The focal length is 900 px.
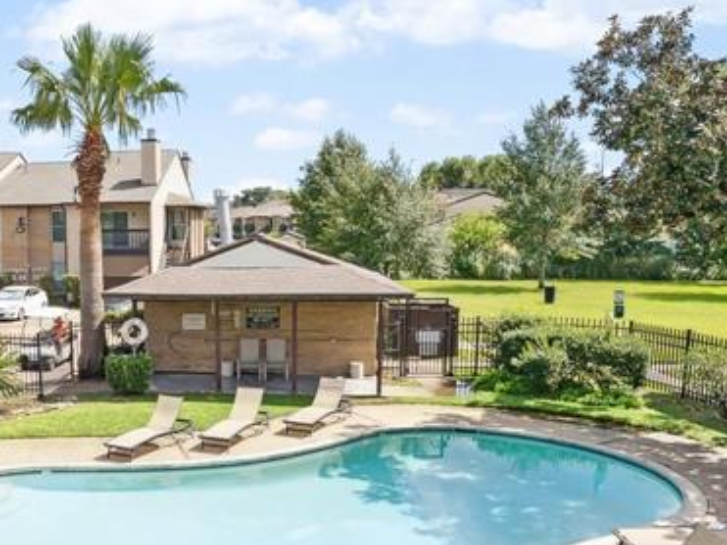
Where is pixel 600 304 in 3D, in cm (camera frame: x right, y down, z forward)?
(1199, 193, 5311)

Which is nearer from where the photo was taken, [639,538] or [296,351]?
[639,538]

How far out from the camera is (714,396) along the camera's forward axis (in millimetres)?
24085

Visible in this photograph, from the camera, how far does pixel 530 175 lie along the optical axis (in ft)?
210

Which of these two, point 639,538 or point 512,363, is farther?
point 512,363

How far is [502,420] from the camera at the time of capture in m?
21.8

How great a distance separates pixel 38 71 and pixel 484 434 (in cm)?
1472

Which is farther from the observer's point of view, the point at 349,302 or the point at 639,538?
the point at 349,302

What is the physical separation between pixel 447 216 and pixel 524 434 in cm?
4794

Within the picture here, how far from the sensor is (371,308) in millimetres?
26197

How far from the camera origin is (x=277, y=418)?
2133 cm

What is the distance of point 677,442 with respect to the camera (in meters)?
20.5

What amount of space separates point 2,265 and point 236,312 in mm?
29061

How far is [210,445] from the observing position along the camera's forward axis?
18868 millimetres

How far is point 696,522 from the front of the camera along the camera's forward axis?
15.2 m

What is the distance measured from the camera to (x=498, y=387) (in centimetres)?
2467

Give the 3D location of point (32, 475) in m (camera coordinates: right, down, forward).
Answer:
(-6.55, 4.04, 16.60)

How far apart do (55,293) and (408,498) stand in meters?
35.6

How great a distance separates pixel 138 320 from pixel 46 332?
6474 mm

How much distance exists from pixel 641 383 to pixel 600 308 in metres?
26.5

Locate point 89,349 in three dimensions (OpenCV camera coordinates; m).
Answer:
(-7.98, 2.25, 24.85)
